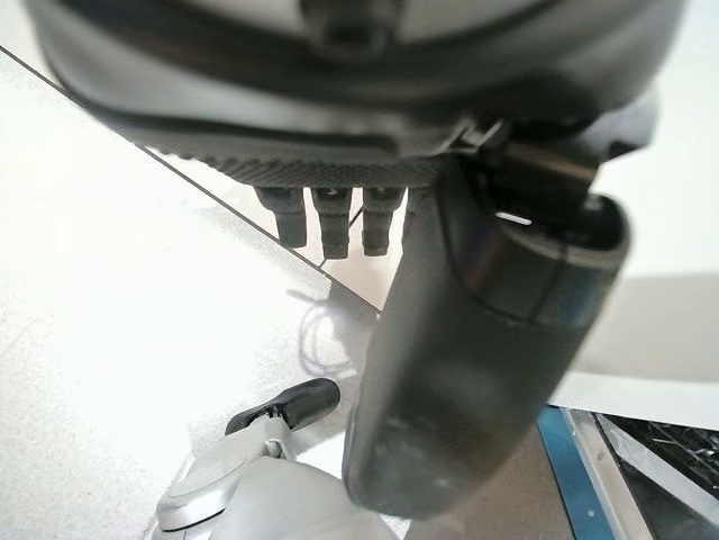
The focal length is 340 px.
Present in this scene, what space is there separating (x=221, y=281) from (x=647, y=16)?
678 millimetres

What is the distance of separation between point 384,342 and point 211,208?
26.72 inches

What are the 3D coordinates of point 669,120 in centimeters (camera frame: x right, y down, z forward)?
(13.9, -7.8, 16.0)

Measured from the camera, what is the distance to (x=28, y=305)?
54.6 cm

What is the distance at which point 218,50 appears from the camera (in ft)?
0.145

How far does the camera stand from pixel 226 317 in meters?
0.638

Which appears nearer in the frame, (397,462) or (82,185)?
(397,462)

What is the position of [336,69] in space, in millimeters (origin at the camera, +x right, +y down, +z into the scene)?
(-5, -30, 47)

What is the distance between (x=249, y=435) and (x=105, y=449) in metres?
0.380

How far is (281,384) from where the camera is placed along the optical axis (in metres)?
0.653

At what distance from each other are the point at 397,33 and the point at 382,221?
0.280 feet

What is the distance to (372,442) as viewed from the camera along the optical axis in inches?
2.92

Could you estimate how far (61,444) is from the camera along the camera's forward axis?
1.729 feet

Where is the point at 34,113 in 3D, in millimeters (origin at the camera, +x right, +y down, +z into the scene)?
(-589, -300, 579)

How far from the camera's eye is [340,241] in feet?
0.469

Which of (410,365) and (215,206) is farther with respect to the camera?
(215,206)

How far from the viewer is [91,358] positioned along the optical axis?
0.559 meters

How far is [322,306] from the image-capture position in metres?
0.708

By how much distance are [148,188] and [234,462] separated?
55.5cm

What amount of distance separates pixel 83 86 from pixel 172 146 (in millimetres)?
14
